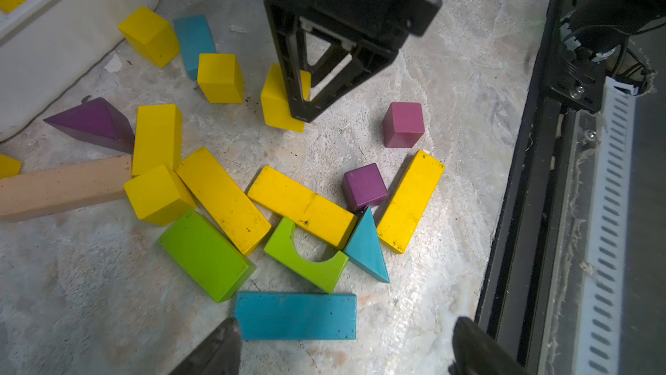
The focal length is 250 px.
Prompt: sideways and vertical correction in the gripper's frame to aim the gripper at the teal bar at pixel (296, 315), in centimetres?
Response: The gripper should go 3.7 centimetres to the left and 7.5 centimetres down.

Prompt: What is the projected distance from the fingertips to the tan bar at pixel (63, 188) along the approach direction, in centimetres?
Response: 10.4 centimetres in the pointing direction.

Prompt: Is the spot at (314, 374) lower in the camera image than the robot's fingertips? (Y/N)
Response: Y.

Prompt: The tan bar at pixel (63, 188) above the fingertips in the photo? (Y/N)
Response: Y.

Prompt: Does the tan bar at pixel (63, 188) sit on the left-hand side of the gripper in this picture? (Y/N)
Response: Y

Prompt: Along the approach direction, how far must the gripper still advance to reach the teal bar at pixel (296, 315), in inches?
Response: 2.4 inches forward.

